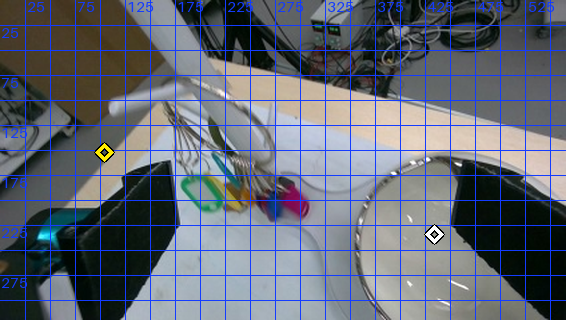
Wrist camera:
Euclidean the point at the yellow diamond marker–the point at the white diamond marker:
1.62 metres
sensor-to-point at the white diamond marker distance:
0.24 metres
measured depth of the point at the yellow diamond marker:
1.48 metres
